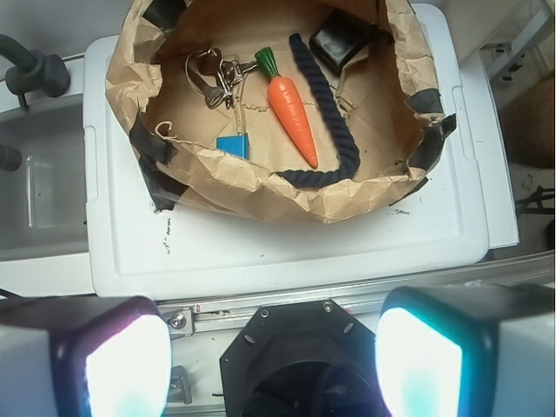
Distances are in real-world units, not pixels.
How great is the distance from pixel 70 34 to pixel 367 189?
1.209 ft

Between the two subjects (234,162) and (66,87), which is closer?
(234,162)

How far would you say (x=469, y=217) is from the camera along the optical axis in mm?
284

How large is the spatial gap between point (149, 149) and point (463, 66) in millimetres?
341

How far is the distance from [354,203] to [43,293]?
350mm

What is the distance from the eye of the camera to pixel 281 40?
1.000 ft

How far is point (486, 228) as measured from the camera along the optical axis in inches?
11.15

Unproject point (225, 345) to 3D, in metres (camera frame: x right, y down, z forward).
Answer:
(-0.039, 0.132, 0.283)

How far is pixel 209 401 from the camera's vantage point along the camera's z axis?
0.918 ft

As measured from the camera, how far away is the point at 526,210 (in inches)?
11.54

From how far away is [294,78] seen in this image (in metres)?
0.30

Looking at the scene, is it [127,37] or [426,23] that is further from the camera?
[426,23]

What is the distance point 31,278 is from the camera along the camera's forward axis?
0.31m

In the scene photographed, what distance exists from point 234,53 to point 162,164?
18.8 centimetres

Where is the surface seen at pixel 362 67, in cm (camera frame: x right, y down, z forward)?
(10.4, -15.4, 29.5)

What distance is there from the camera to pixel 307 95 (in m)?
0.30

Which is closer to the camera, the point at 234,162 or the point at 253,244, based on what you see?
the point at 234,162
